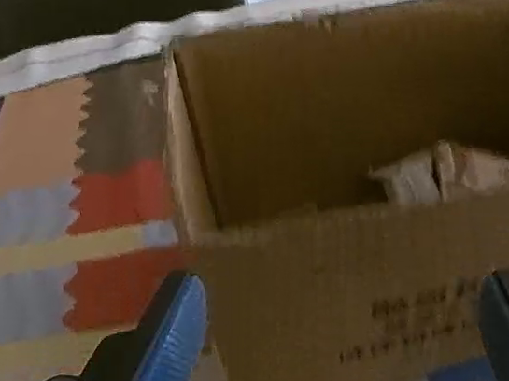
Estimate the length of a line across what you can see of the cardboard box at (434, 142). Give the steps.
Physical size ~ 19.1 cm
Edge pixels: (403, 2), (480, 347)
Apparent size = sqrt((480 - 403)**2 + (347 - 2)**2) = 353 px
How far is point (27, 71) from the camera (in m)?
0.57
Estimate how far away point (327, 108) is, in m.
0.34
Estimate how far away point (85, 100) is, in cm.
52.3
